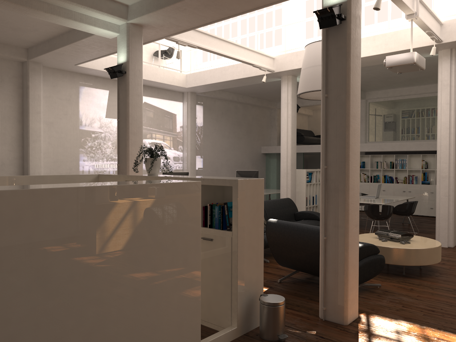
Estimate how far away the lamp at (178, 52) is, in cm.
951.2
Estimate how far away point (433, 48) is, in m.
9.050
